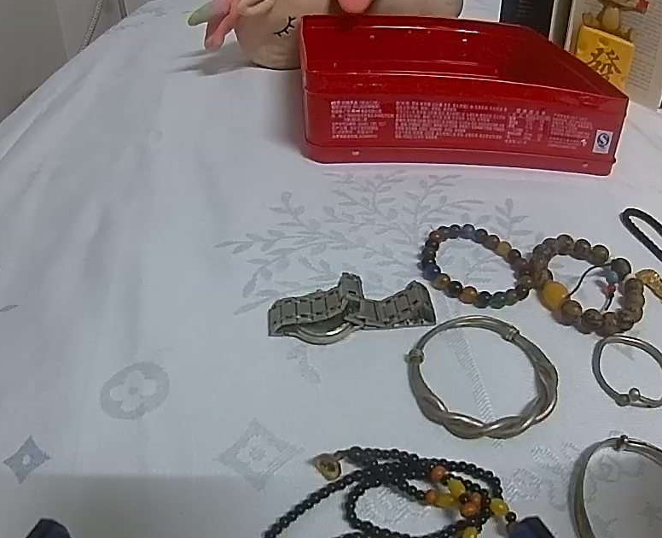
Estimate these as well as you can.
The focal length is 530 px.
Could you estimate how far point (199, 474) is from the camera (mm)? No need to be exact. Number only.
184
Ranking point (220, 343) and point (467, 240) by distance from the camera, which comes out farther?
point (467, 240)
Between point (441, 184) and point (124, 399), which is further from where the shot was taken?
point (441, 184)
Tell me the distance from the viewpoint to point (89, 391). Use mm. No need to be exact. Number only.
217
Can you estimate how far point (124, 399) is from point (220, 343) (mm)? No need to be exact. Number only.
51
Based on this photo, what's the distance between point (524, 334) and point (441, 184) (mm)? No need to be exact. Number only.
142
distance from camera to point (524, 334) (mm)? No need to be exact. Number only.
242
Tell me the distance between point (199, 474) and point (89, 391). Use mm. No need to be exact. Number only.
73
